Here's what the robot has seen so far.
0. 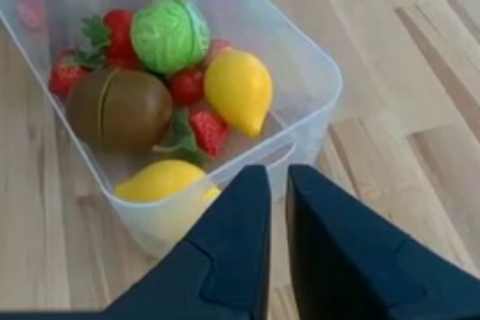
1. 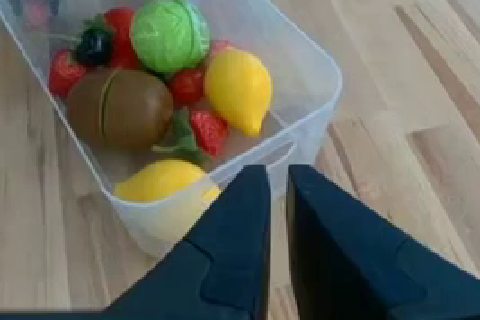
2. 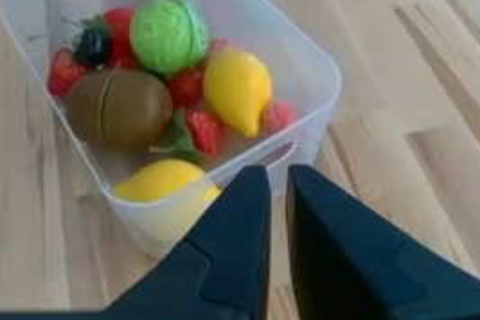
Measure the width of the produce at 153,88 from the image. 2.8 in
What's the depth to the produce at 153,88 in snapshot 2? 14.1 in
